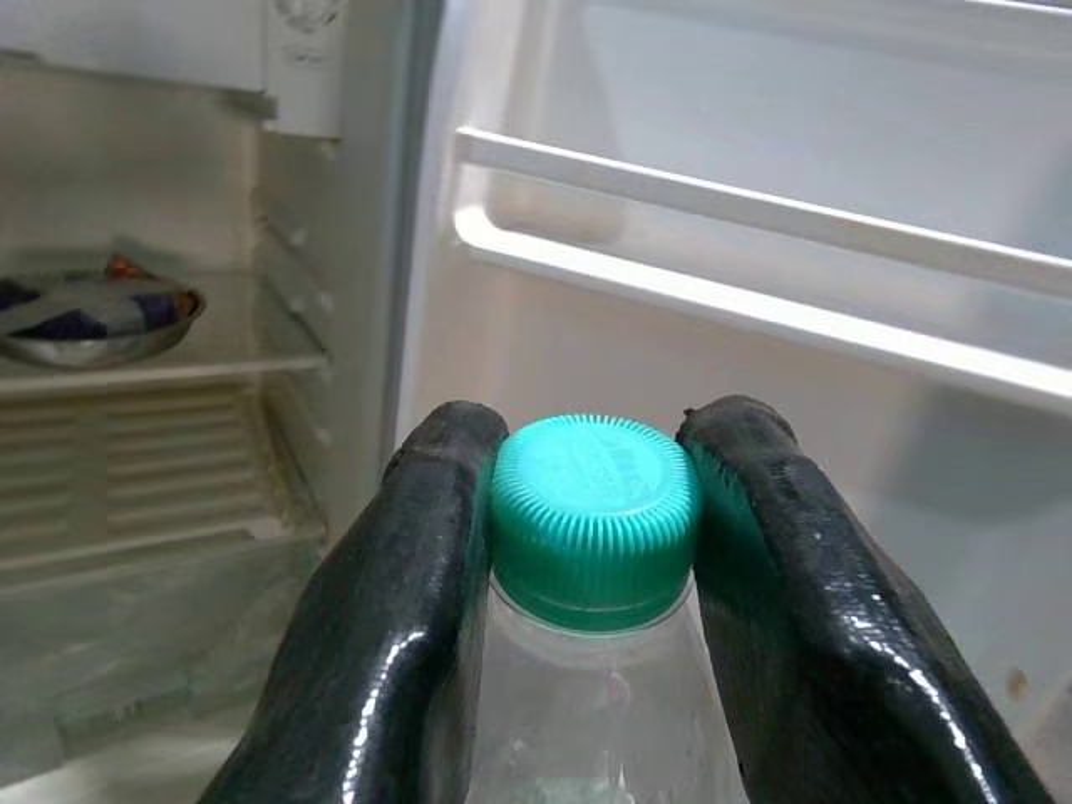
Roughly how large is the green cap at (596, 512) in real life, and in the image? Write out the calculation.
True size ≈ 2.9 cm
Opposite edges: (596, 416), (596, 630)
Size in the image = 630 - 416 = 214 px
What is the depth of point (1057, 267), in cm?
25.1
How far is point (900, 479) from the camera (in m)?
0.36
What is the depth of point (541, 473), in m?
0.09
